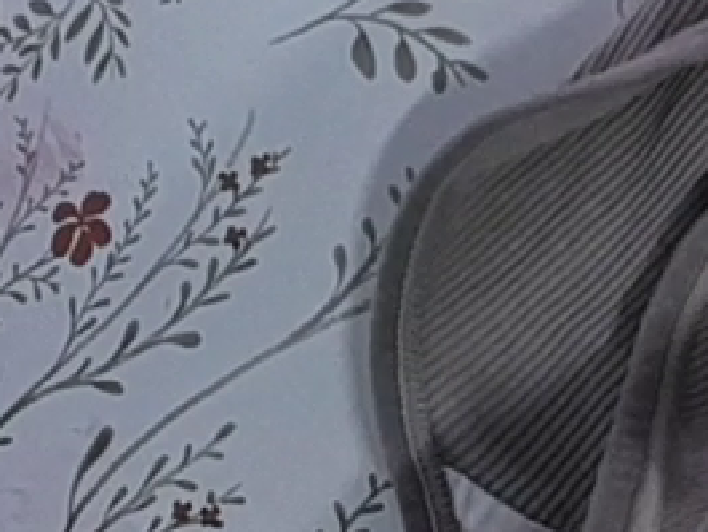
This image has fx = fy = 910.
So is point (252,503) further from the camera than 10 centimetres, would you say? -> Yes.
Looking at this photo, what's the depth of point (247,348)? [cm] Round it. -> 16
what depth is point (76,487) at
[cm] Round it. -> 16
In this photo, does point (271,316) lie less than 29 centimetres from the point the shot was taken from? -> Yes.
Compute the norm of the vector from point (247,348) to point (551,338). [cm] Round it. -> 5
